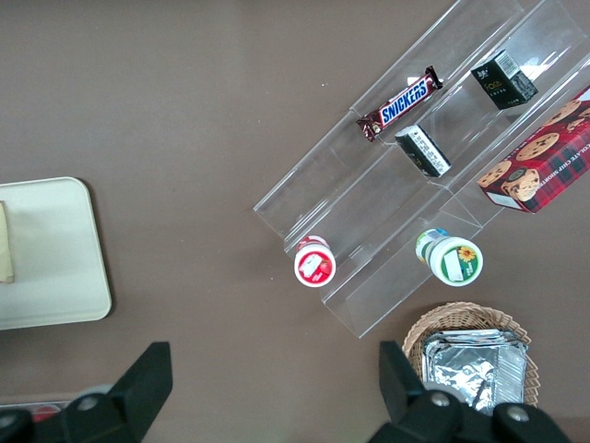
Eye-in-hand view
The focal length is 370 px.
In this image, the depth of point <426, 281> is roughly 0.613 metres.
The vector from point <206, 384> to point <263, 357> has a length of 0.116 metres.
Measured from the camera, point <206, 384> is 0.673 metres away.
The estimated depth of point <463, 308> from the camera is 0.626 metres.
